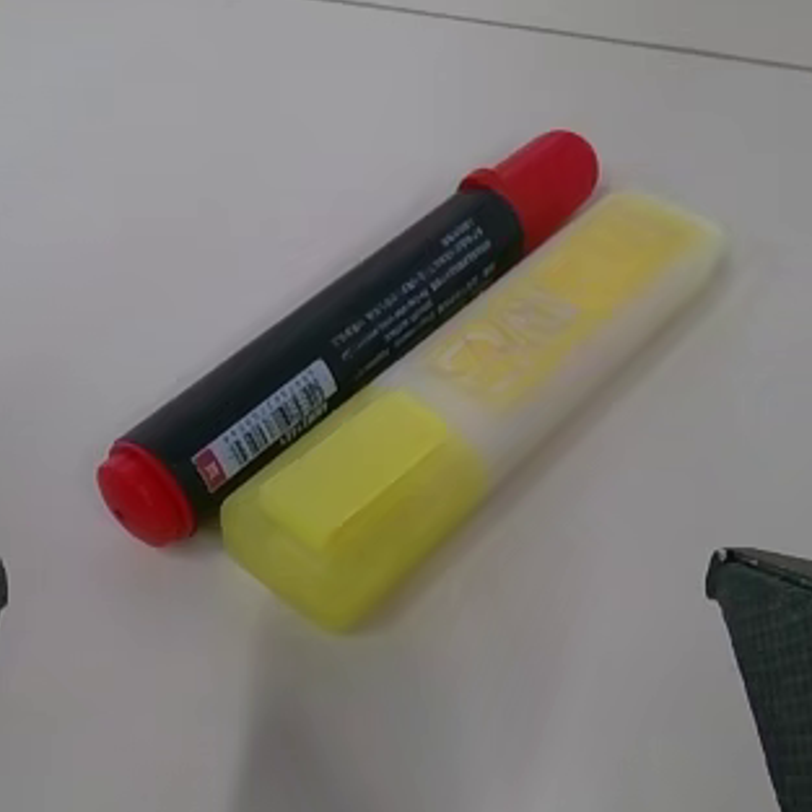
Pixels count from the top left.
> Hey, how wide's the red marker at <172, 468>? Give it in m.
0.017 metres.
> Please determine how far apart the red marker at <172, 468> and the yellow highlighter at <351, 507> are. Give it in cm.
2.8 centimetres.
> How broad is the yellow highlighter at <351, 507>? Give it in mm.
25 millimetres.
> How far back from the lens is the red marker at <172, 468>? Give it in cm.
15.5 centimetres.
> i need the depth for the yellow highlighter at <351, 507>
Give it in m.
0.151 metres.
